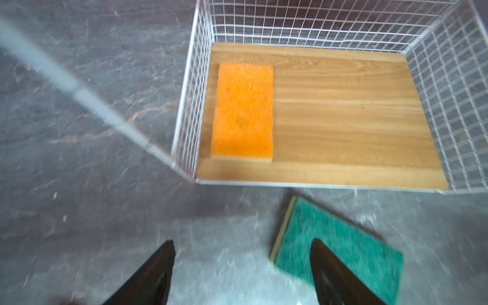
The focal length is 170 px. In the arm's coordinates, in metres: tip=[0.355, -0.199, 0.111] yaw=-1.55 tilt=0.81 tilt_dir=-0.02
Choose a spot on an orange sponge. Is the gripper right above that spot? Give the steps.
Orange sponge: at (242, 111)
Spot straight below the gripper: (237, 233)
Error right in the image ~ 0.007 m
Error up in the image ~ 0.123 m
Image right, in the arm's axes = (cos(yaw), sin(yaw)) = (cos(-1.55), sin(-1.55)) = (0.021, -1.000)
Image up, in the arm's axes = (-sin(yaw), cos(yaw)) = (1.000, 0.021)
Move = error right * image right + error up * image up = 0.007 * (0.021, -1.000) + 0.123 * (1.000, 0.021) = (0.123, -0.004) m
Goal = tip + move = (0.355, -0.199) + (0.123, -0.004) = (0.478, -0.203) m
Distance to move = sqrt(0.123**2 + (-0.004)**2) = 0.123 m
Lined up (within 0.02 m)? 0.123 >= 0.02, so no
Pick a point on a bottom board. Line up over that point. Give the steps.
Bottom board: at (343, 119)
Spot straight below the gripper: (237, 233)
Error right in the image ~ 0.138 m
Error up in the image ~ 0.125 m
Image right, in the arm's axes = (cos(yaw), sin(yaw)) = (cos(-1.55), sin(-1.55)) = (0.021, -1.000)
Image up, in the arm's axes = (-sin(yaw), cos(yaw)) = (1.000, 0.021)
Move = error right * image right + error up * image up = 0.138 * (0.021, -1.000) + 0.125 * (1.000, 0.021) = (0.128, -0.135) m
Goal = tip + move = (0.355, -0.199) + (0.128, -0.135) = (0.483, -0.334) m
Distance to move = sqrt(0.128**2 + (-0.135)**2) = 0.186 m
Lined up before the move (within 0.02 m)? 0.186 >= 0.02, so no
